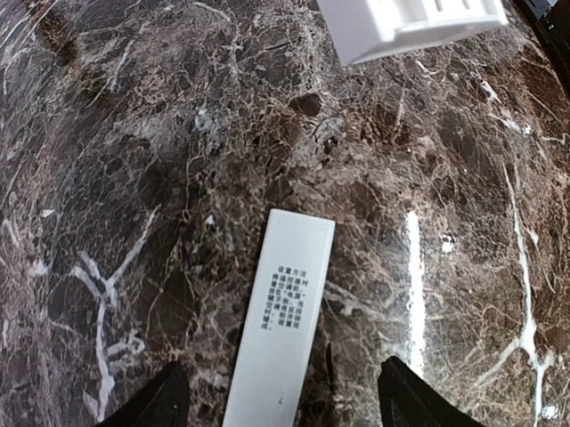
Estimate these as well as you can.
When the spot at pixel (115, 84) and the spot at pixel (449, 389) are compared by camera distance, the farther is the spot at pixel (115, 84).
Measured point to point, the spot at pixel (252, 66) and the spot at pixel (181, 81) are 4.2 cm apart.
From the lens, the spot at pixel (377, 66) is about 16.5 cm away.
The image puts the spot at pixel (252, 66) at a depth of 16.3 cm.
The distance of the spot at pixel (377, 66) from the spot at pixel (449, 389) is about 18.3 cm.
